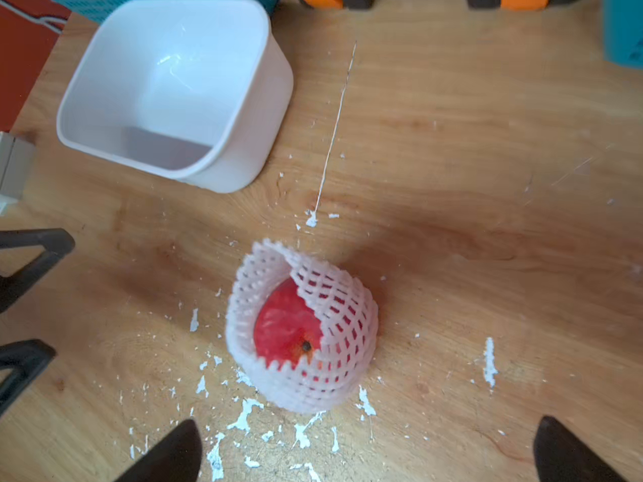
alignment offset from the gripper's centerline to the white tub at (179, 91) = 23cm to the left; 6cm up
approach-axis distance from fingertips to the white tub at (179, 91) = 37cm
